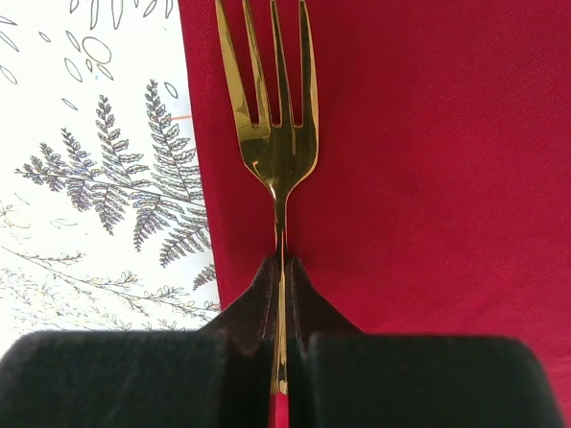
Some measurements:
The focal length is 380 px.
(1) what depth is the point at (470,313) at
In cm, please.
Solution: 15.8
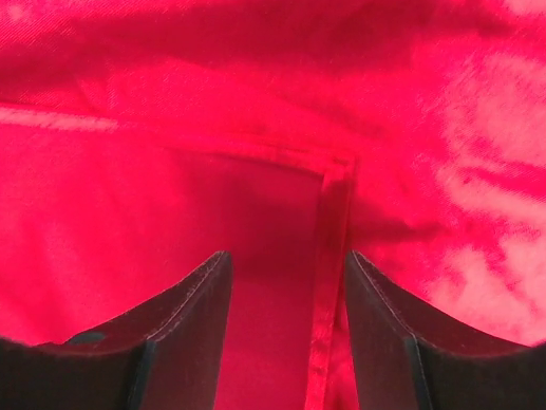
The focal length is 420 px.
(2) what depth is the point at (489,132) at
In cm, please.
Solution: 13.6
